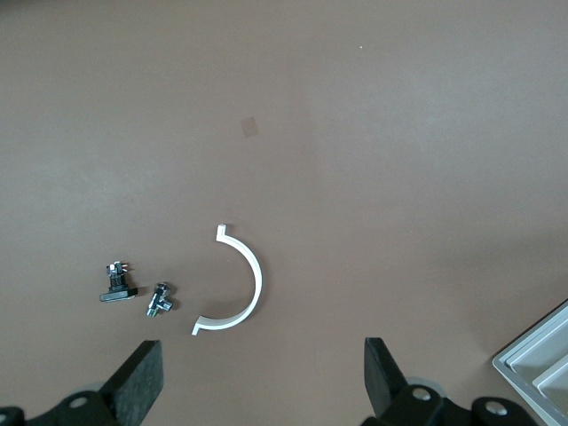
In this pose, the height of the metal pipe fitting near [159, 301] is 1.6 cm.
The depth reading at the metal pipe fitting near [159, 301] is 58.4 cm.
